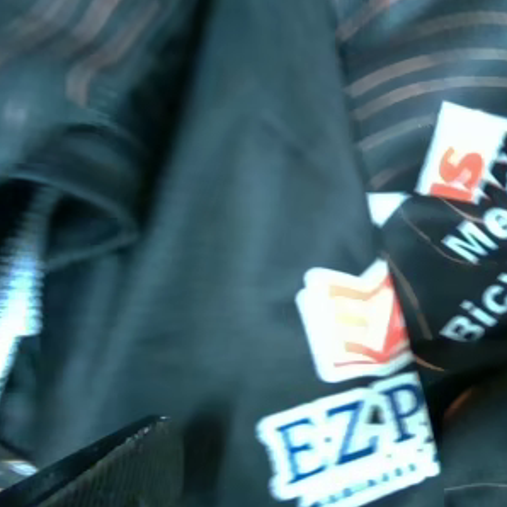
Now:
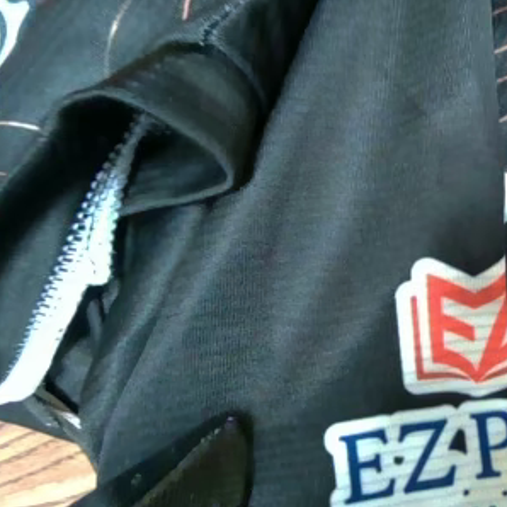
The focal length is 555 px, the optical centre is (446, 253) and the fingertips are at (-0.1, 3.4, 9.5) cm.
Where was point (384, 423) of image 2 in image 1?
[308, 410]
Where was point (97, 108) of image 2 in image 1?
[5, 187]
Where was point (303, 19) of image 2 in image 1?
[178, 89]
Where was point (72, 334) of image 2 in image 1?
[10, 383]
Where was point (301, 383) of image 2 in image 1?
[232, 388]
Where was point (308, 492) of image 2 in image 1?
[250, 481]
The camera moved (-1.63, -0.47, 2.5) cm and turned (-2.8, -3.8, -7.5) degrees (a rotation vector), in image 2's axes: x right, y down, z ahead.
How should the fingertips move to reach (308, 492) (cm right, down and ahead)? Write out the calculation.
Same point in image 1: (250, 481)
Lens distortion: small
Without the rotation = (250, 481) rotated by (2.8, 3.8, 7.5) degrees = (268, 421)
Parallax in y = 421 - 492 = -71 px
Pixels from centre = 421 - 253 = 168 px
Depth = (focal length * move down - pixels from centre * move ahead) / parallax = (555 * (-0.47) - 168 * 2.5) / (-71) = (-260.85 - 420) / (-71) = -680.85 / (-71) = 9.6 cm
Right of the camera = (x - centre x) * depth / focal length = (308 - 446) * 9.6 / 555 = -2.4 cm
Down from the camera = (y - centre y) * depth / focal length = (492 - 253) * 9.6 / 555 = 4.1 cm
From the fingertips = (right, down, depth) - fingertips = (-2.4, 4.1, 9.6) - (-0.1, 3.4, 9.5) = (-2.3, 0.7, 0.1) cm
Between the fingers? maybe
